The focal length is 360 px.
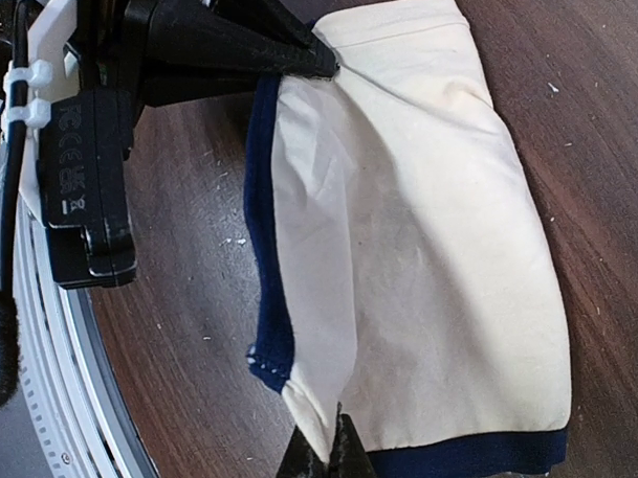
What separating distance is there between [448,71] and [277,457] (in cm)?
19.2

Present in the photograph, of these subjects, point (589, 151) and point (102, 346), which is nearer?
point (589, 151)

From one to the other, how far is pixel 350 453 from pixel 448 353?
7.2 cm

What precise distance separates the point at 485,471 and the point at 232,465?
122 mm

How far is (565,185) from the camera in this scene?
11.9 cm

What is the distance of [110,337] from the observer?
0.191m

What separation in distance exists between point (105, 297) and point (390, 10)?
232mm

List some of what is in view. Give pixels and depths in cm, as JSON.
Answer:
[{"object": "underwear", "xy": [420, 263], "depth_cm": 13.3}]

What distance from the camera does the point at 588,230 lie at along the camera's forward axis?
0.374 feet

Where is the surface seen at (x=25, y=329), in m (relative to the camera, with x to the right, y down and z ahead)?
(-0.256, 0.079, 0.230)

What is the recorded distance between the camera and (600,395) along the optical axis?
103 millimetres

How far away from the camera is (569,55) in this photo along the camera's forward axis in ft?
0.399

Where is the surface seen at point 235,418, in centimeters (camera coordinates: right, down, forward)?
(-4.1, 8.8, 15.5)

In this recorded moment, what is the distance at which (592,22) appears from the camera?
0.385ft

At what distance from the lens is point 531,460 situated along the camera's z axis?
107mm

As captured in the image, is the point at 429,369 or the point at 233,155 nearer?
the point at 429,369

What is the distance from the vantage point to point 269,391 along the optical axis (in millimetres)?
151

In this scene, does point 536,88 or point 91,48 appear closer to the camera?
point 91,48
